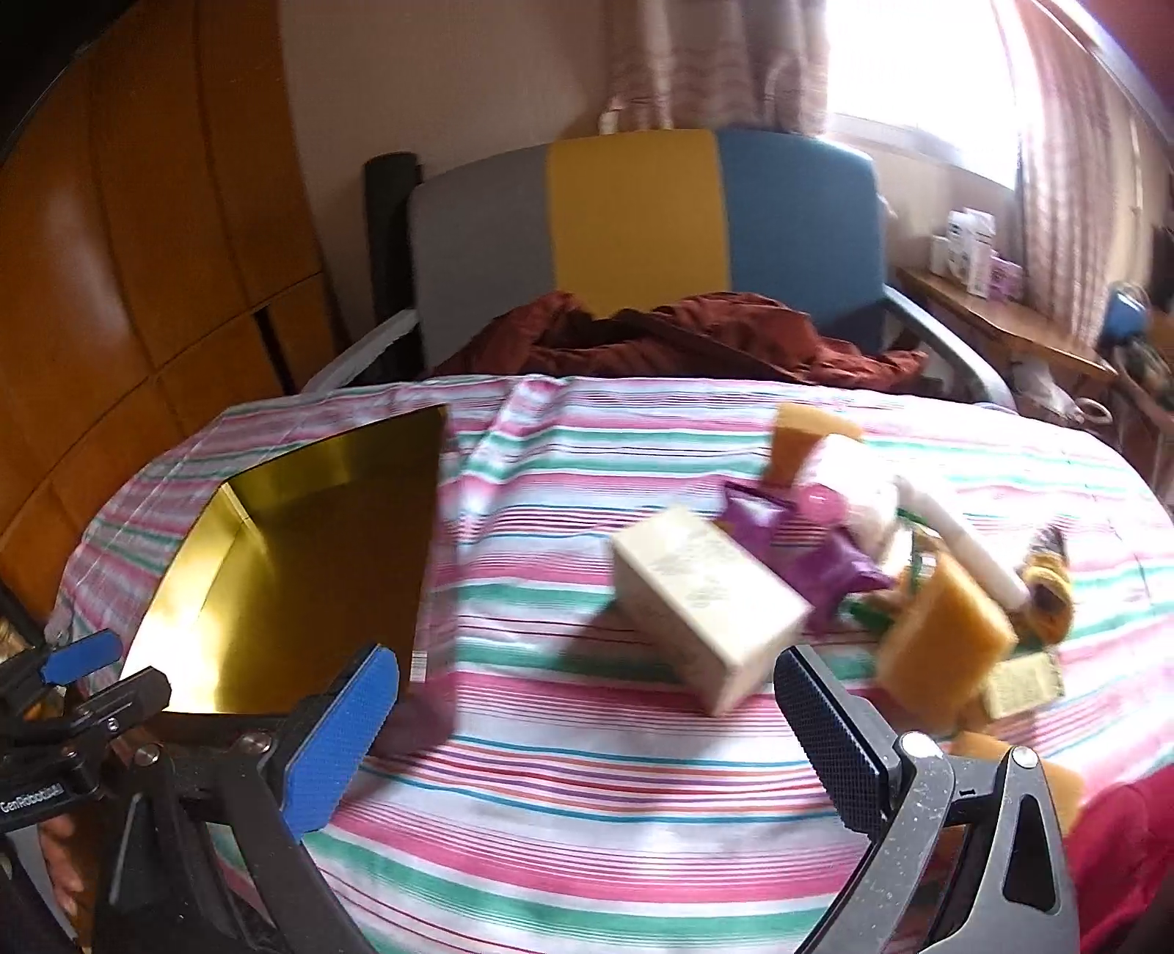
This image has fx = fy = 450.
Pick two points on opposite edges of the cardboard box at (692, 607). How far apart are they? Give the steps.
Real size ≈ 6.3 cm
Endpoints: (656, 638), (752, 557)
Size in the image = √((752 - 656)² + (638 - 557)²) = 126 px
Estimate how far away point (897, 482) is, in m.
0.27
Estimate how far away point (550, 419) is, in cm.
43.6
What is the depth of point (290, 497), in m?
0.40
